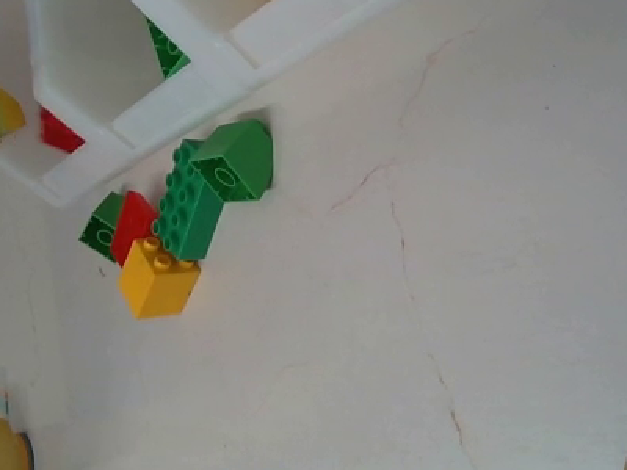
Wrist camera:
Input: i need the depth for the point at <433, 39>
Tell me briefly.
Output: Looks like 9.6 inches.
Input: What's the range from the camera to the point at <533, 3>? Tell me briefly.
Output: Depth: 8.4 inches.
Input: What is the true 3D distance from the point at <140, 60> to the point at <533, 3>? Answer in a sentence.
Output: It's about 9.9 inches.
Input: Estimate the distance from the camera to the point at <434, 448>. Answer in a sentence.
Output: I'd estimate 9.9 inches.
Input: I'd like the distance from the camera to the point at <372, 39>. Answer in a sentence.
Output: The depth is 10.5 inches.
